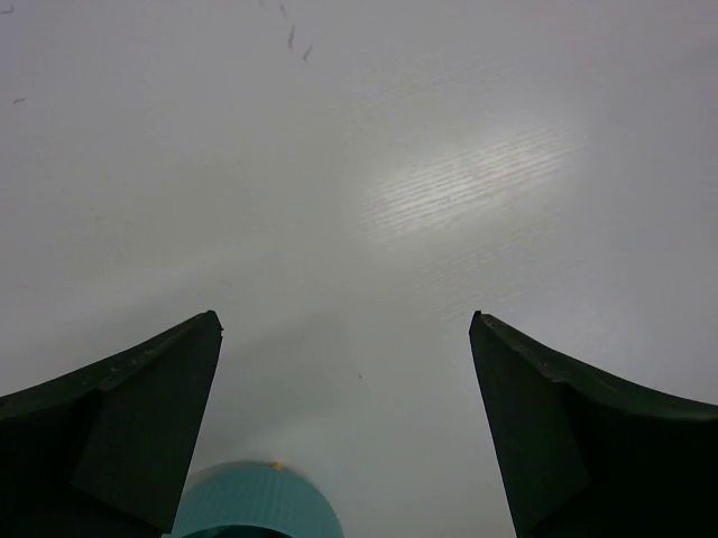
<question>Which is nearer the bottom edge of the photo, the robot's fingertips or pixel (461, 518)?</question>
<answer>Pixel (461, 518).</answer>
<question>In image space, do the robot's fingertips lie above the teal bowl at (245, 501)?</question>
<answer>Yep.</answer>
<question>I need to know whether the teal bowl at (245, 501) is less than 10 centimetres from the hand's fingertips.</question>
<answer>Nope.</answer>
